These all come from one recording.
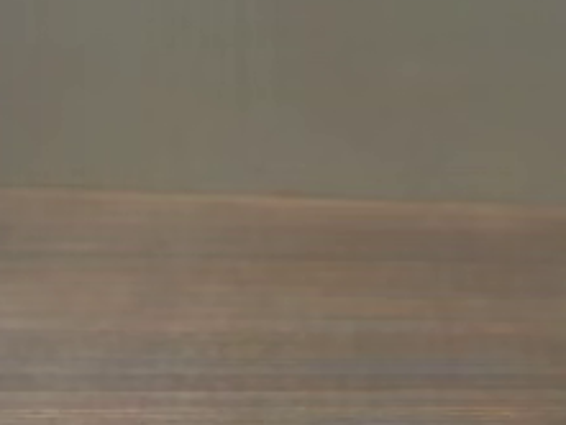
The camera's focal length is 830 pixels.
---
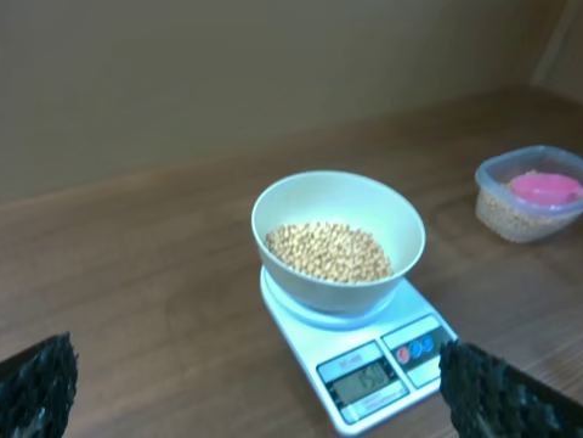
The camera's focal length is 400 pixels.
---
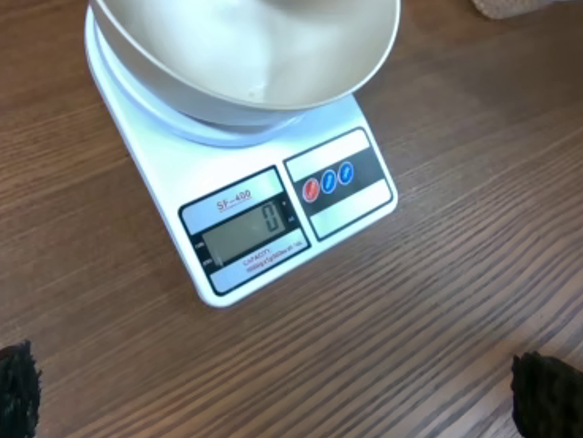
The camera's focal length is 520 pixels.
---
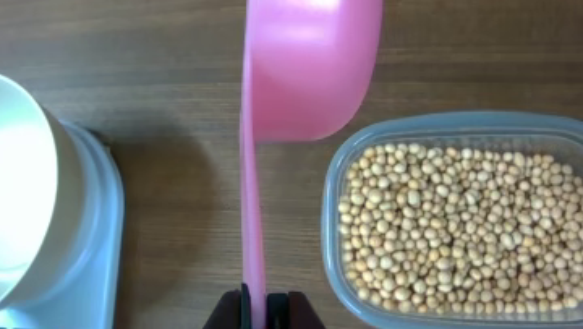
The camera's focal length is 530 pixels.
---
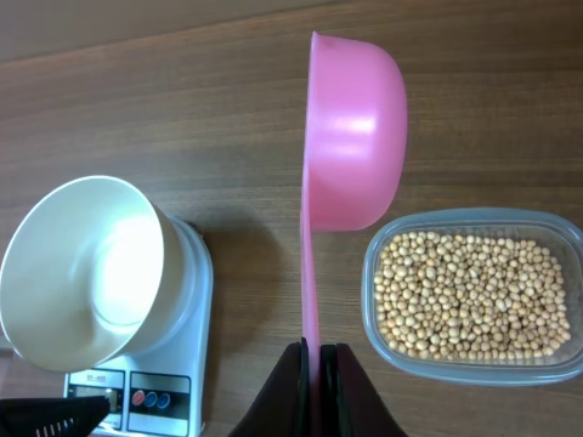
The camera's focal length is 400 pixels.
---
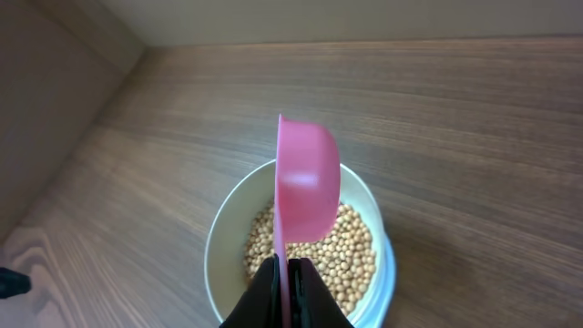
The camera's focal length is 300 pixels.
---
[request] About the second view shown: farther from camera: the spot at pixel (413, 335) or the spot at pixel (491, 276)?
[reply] The spot at pixel (491, 276).
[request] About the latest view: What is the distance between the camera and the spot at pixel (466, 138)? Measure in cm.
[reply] 32.1cm.
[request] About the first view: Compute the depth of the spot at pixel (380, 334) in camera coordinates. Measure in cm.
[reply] 45.3cm.
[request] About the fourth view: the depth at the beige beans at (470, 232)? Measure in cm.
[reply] 30.5cm.
